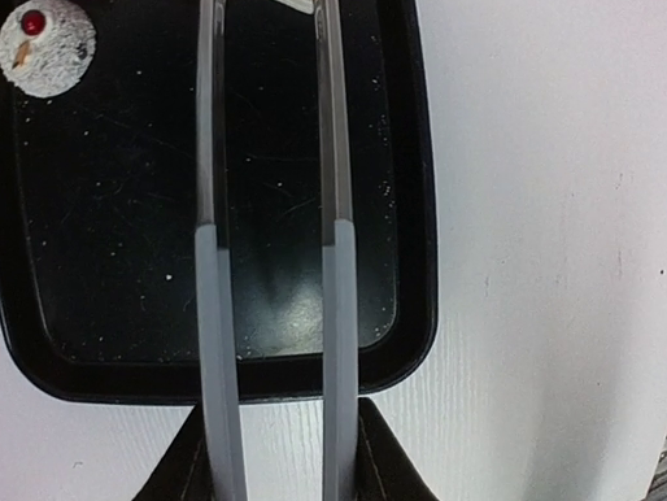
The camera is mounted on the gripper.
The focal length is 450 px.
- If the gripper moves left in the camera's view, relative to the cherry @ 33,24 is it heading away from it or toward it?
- Toward it.
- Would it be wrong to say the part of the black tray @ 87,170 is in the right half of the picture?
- Yes.
